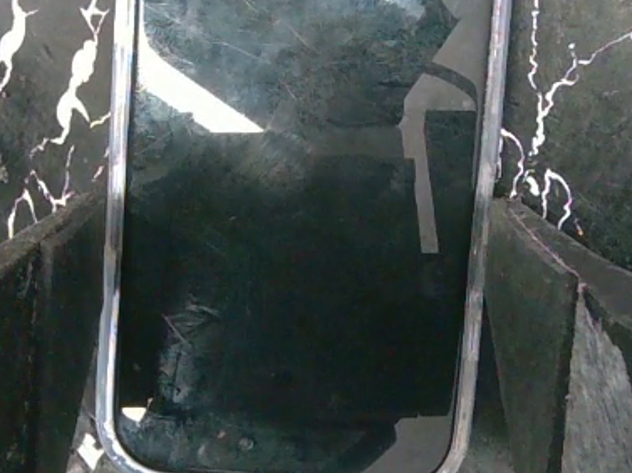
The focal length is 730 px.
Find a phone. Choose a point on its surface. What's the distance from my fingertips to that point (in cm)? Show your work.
Where the fingertips would meet: at (298, 216), depth ≈ 14.9 cm
Phone: at (312, 9), depth ≈ 14.2 cm
Ahead = object depth - fingertip depth = 14.2 - 14.9 = -0.7 cm
Right of the fingertips ≈ 0.3 cm
Down from the fingertips ≈ -4.1 cm
Straight-line distance = sqrt(ahead^2 + right^2 + down^2) = sqrt((-0.7)^2 + 0.3^2 + (-4.1)^2) = 4.2 cm
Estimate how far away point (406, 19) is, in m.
0.143
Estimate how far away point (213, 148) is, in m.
0.144
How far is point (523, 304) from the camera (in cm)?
11.4
